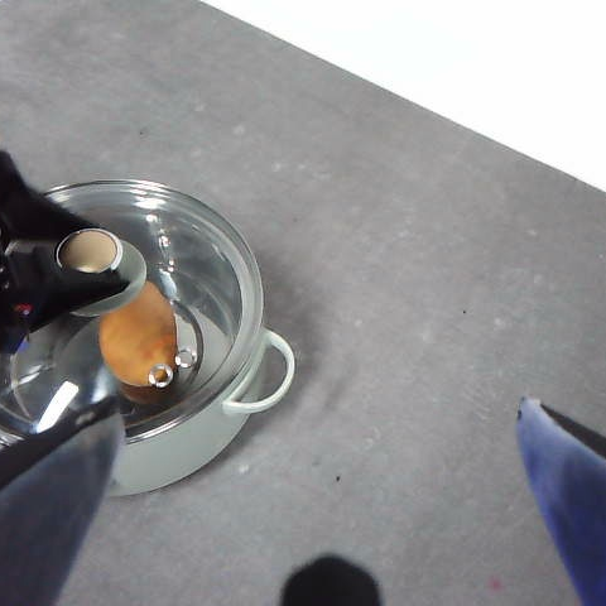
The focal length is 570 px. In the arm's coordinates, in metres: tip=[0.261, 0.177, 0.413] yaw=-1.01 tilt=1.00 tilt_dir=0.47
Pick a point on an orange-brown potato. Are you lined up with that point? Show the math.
Orange-brown potato: pixel (135, 337)
Spot straight below the gripper: below the picture
Error right in the picture ≈ -0.105 m
Error up in the picture ≈ 0.183 m
Picture right, in the arm's axes = (cos(yaw), sin(yaw)) = (cos(-1.01), sin(-1.01)) = (0.532, -0.847)
Picture up, in the arm's axes = (-sin(yaw), cos(yaw)) = (0.847, 0.532)
Move = error right × picture right + error up × picture up = -0.105 × (0.532, -0.847) + 0.183 × (0.847, 0.532) = (0.099, 0.186) m
Goal = tip + move = (0.261, 0.177) + (0.099, 0.186) = (0.360, 0.363) m
Distance to move = √(0.099² + 0.186²) = 0.211 m
Lined up (within 0.02 m)? 0.211 ≥ 0.02, so no
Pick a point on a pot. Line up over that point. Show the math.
Pot: pixel (191, 441)
Spot straight below the gripper: below the picture
Error right in the picture ≈ -0.051 m
Error up in the picture ≈ 0.107 m
Picture right, in the arm's axes = (cos(yaw), sin(yaw)) = (cos(-1.01), sin(-1.01)) = (0.532, -0.847)
Picture up, in the arm's axes = (-sin(yaw), cos(yaw)) = (0.847, 0.532)
Move = error right × picture right + error up × picture up = -0.051 × (0.532, -0.847) + 0.107 × (0.847, 0.532) = (0.063, 0.100) m
Goal = tip + move = (0.261, 0.177) + (0.063, 0.100) = (0.324, 0.277) m
Distance to move = √(0.063² + 0.100²) = 0.118 m
Lined up to begin with (within 0.02 m)? 0.118 ≥ 0.02, so no
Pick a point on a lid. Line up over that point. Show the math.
Lid: pixel (205, 260)
Spot straight below the gripper: below the picture
Error right in the picture ≈ -0.060 m
Error up in the picture ≈ 0.265 m
Picture right, in the arm's axes = (cos(yaw), sin(yaw)) = (cos(-1.01), sin(-1.01)) = (0.532, -0.847)
Picture up, in the arm's axes = (-sin(yaw), cos(yaw)) = (0.847, 0.532)
Move = error right × picture right + error up × picture up = -0.060 × (0.532, -0.847) + 0.265 × (0.847, 0.532) = (0.193, 0.192) m
Goal = tip + move = (0.261, 0.177) + (0.193, 0.192) = (0.454, 0.369) m
Distance to move = √(0.193² + 0.192²) = 0.272 m
Lined up to begin with (within 0.02 m)? 0.272 ≥ 0.02, so no
